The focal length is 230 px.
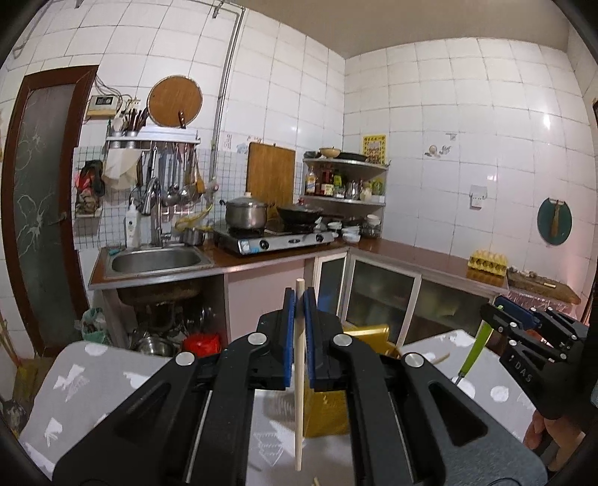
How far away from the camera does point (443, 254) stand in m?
1.532

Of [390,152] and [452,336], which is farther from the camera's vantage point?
[390,152]

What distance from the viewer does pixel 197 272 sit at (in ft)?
2.906

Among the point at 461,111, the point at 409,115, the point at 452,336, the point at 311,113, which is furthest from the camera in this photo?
the point at 311,113

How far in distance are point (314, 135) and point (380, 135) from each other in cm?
61.2

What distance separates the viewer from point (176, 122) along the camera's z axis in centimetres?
115.1

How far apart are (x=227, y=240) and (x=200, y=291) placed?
309 mm

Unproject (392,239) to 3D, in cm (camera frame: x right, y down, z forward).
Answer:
(82.3, 1.3, 191.3)

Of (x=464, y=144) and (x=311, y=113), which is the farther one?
(x=311, y=113)

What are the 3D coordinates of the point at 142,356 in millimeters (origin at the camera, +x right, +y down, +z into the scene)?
(-329, 248, 356)

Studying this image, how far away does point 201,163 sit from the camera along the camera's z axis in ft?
4.383

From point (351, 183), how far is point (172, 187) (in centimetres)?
136.2

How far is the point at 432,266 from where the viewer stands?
47.37 inches

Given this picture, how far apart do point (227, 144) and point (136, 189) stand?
0.675 m

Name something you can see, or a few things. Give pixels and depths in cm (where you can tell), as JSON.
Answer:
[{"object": "wooden chopstick", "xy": [298, 393]}, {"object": "basket", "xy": [325, 415], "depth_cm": 24.4}, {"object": "sink", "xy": [157, 260], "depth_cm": 95.8}]

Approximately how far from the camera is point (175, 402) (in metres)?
0.044

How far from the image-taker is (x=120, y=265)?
0.815m

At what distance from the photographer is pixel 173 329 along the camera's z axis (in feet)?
4.011
